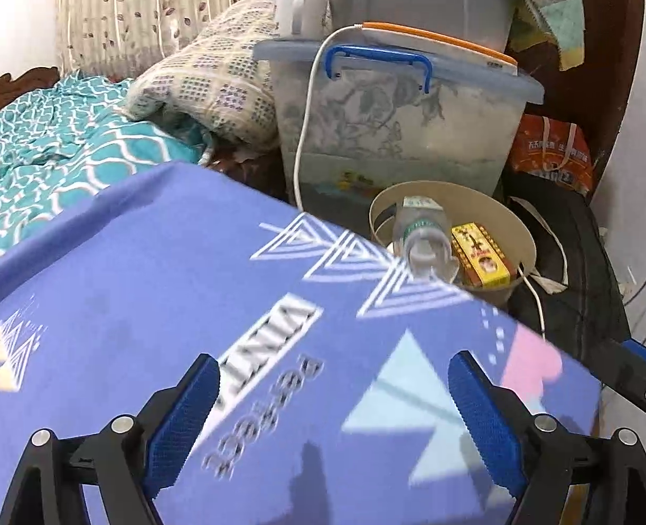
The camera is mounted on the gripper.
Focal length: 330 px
The blue handle at (381, 52) is how far from the camera? -> 0.35 m
How far is the pillow at (207, 83) from where the picture was taken? -> 0.50 m
What's the camera depth reading for point (261, 401)? -> 0.19 m
Which is more close to camera, point (111, 189) or the purple mat at (186, 316)? -> The purple mat at (186, 316)
Of the two, point (508, 348) and the yellow carton at (482, 263), which one is farther back? -> The yellow carton at (482, 263)
Please determine how far apart the blue handle at (381, 52) and the purple mat at (186, 316) are. -> 0.38 m
